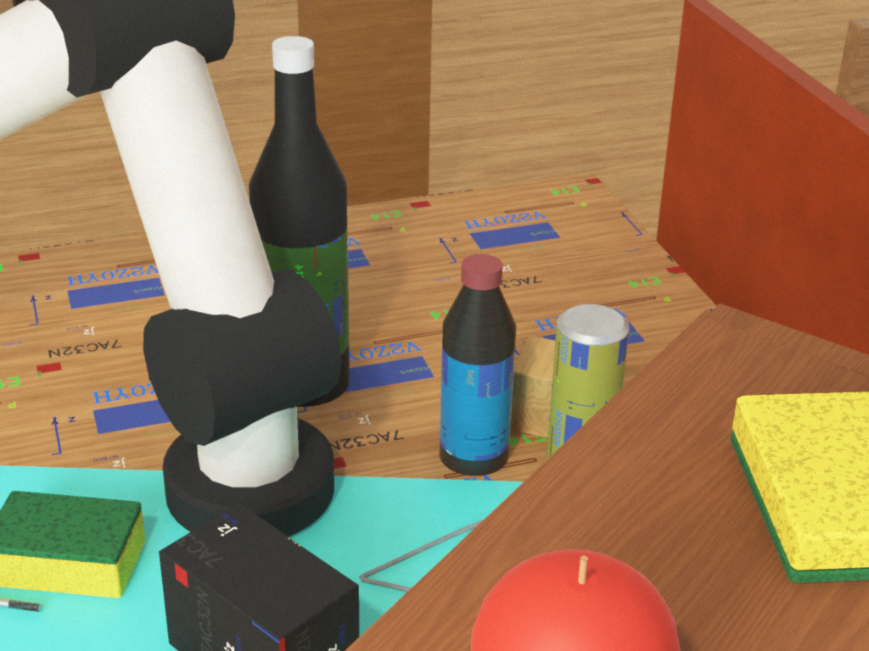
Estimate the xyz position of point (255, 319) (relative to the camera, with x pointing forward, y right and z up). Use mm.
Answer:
(985, -123, 4)

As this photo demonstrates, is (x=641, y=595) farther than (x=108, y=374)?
No

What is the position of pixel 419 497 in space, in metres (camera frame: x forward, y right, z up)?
(1.090, -0.011, -0.130)

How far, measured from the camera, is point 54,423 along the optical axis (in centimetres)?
116.1

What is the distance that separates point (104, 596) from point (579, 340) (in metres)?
0.377

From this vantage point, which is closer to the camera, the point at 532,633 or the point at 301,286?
the point at 532,633

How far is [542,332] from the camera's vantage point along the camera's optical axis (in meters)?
1.289

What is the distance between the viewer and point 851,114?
1.257m

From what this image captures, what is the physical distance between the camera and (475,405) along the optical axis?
1078mm

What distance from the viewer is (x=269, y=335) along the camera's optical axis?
984mm

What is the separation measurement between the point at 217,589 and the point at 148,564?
0.155 m

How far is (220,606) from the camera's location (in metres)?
0.882

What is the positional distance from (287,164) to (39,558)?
337 millimetres

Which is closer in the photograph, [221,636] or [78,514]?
[221,636]

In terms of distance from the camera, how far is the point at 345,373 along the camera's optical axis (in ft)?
3.933

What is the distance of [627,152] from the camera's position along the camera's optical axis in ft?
10.692

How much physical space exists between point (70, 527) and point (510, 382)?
33.6 cm
